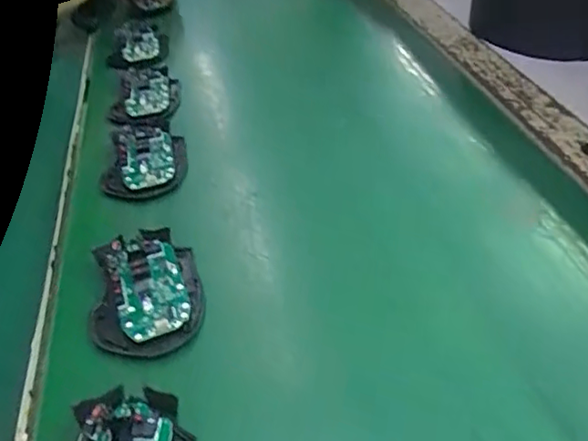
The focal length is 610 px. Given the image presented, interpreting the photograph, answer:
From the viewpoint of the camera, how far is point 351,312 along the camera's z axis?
4.805 feet

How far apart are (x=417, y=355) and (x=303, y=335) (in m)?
0.386

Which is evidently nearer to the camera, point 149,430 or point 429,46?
point 149,430

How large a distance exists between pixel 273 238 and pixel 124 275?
1117 mm

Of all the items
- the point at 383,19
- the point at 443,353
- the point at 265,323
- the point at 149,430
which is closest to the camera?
the point at 149,430

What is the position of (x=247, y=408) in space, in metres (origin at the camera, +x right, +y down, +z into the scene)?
(-0.133, 0.538, 1.735)

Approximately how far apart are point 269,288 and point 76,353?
123.4 cm

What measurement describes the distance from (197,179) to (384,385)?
2.366 feet

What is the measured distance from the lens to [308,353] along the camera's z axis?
1.606m

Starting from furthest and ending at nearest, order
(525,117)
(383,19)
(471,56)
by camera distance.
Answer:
(383,19) → (471,56) → (525,117)

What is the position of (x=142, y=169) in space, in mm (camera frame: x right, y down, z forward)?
(-143, -48, 576)

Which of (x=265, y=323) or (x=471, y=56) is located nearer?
(x=471, y=56)

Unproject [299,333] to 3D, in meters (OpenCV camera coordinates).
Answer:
(0.015, 0.302, 1.614)

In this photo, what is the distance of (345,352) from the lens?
5.008 feet

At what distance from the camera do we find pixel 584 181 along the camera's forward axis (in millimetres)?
492

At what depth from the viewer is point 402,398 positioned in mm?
1406

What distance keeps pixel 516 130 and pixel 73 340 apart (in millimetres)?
437

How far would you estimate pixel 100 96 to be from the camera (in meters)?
0.771

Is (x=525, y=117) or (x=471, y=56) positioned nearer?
(x=525, y=117)

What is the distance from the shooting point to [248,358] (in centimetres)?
171.0

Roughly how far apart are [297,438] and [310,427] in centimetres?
5.5

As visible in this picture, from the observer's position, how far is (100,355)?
15.50 inches

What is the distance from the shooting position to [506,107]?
0.626m
